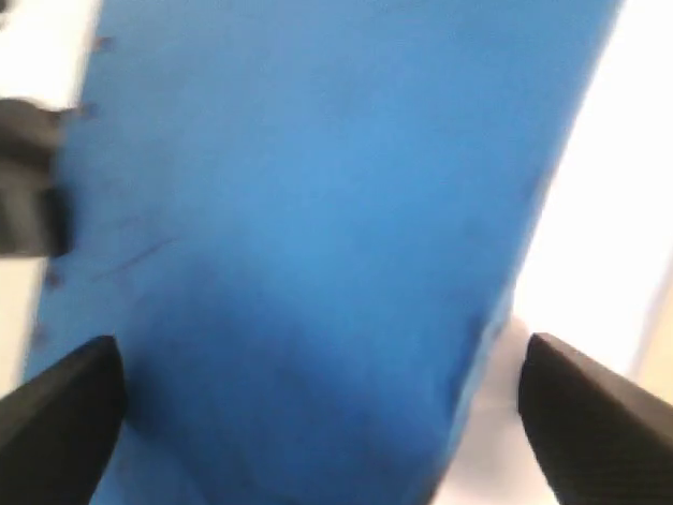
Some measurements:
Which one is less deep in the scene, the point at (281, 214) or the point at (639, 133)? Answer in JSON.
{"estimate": "point at (281, 214)"}
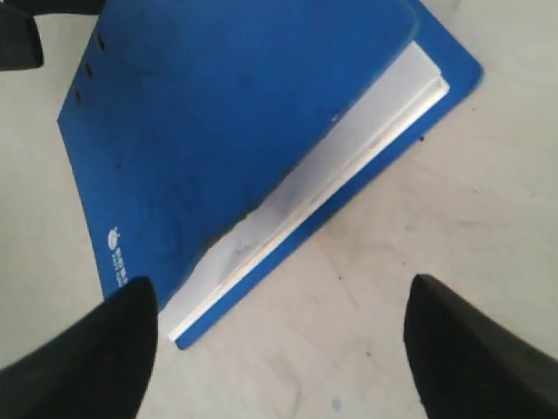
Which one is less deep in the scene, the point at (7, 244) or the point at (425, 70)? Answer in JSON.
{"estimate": "point at (425, 70)"}
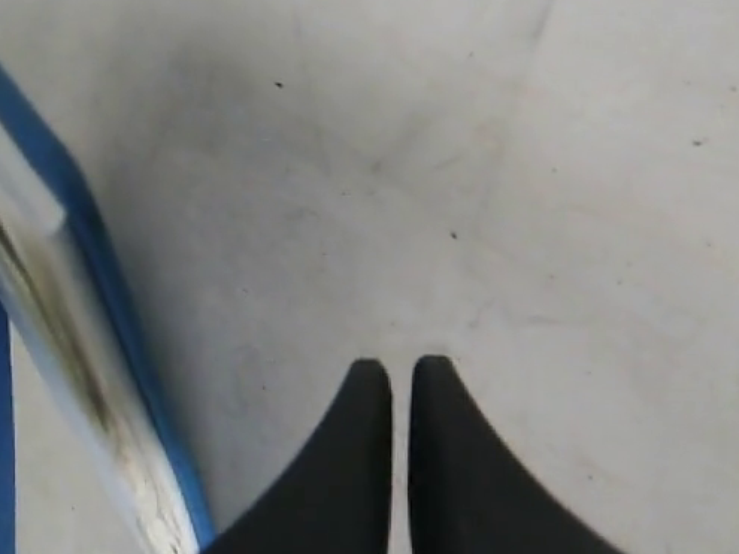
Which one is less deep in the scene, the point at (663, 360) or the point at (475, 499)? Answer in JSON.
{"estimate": "point at (475, 499)"}
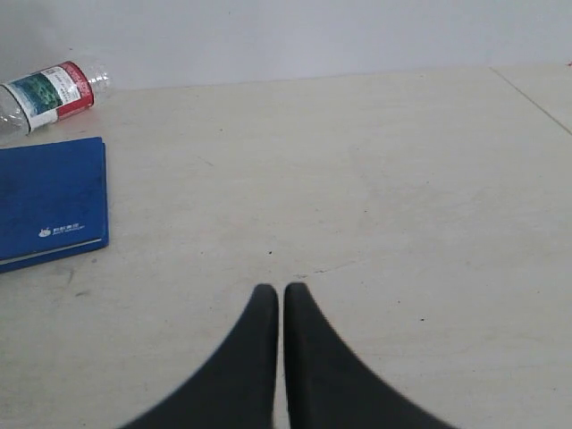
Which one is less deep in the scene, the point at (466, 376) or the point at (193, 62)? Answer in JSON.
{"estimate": "point at (466, 376)"}
